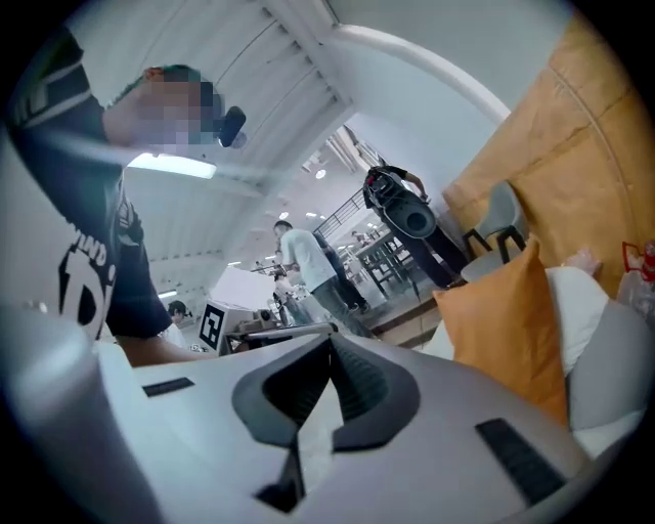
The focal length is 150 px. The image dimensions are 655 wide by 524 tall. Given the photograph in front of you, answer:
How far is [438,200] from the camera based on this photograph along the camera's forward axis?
5.581 feet

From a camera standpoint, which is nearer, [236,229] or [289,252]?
[289,252]

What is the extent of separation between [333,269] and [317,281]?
204 mm

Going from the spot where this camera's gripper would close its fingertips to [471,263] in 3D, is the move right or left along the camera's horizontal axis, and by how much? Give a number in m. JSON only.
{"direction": "right", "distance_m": 1.022}

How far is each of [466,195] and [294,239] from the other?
5.435 feet

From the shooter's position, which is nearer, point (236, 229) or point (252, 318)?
point (252, 318)

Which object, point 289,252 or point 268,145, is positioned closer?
point 289,252

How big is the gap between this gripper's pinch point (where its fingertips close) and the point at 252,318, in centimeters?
15.6

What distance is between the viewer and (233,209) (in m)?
2.427

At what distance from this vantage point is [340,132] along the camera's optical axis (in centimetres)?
440.0

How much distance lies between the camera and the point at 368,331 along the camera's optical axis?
4.886ft

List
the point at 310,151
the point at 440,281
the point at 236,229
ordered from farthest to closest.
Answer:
1. the point at 236,229
2. the point at 310,151
3. the point at 440,281

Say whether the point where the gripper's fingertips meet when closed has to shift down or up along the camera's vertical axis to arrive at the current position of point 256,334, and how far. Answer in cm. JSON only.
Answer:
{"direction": "down", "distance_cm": 4.4}

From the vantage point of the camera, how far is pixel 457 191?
1103 mm

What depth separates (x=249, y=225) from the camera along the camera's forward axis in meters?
2.639

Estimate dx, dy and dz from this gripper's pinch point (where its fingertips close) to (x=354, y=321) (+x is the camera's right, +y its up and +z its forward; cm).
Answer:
(25.6, -59.1, 133.4)

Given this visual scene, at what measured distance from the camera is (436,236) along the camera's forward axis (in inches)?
54.03

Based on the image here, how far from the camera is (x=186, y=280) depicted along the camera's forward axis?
3.021 metres

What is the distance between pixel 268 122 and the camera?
4.884 ft

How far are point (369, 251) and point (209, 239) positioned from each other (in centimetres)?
308.4

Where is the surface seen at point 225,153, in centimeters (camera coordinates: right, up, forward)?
(-129.7, 129.8, 150.0)

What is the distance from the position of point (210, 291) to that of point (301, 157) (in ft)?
13.674

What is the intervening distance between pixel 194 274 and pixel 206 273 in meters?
0.340

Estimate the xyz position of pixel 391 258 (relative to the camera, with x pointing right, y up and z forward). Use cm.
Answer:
(103.2, -3.1, 245.6)

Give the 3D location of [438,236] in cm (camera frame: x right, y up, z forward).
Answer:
(110.2, 19.8, 136.2)

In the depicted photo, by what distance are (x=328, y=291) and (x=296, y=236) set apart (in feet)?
2.077

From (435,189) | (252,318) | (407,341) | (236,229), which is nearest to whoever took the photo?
(252,318)
